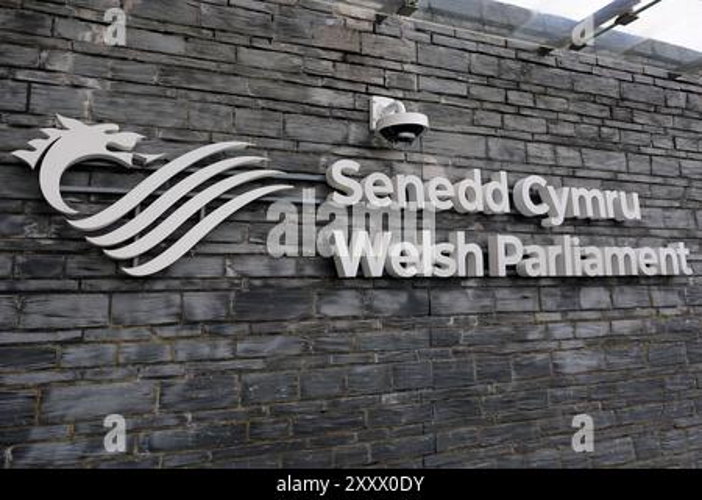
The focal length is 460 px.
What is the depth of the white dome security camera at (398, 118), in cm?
251.4
